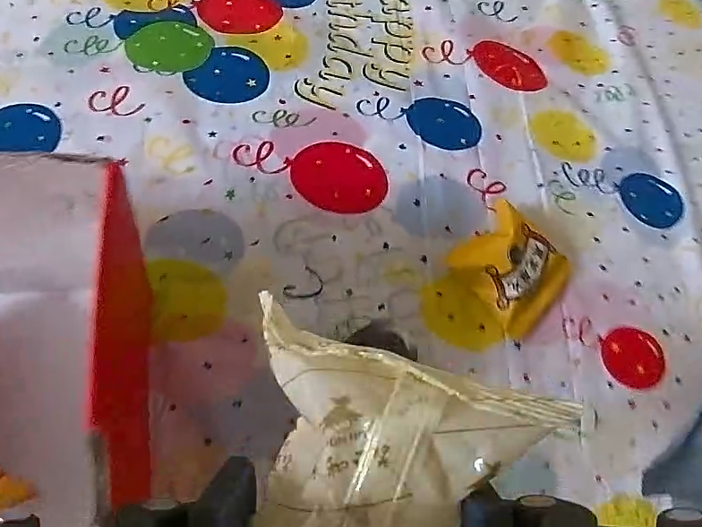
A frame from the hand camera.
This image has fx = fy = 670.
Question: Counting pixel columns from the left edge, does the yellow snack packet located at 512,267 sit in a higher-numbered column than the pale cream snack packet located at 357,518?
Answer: Yes.

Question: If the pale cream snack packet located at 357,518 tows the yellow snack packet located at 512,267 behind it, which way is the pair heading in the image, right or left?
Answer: Left.

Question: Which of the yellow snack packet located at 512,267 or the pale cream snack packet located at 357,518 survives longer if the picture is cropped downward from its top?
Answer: The pale cream snack packet.

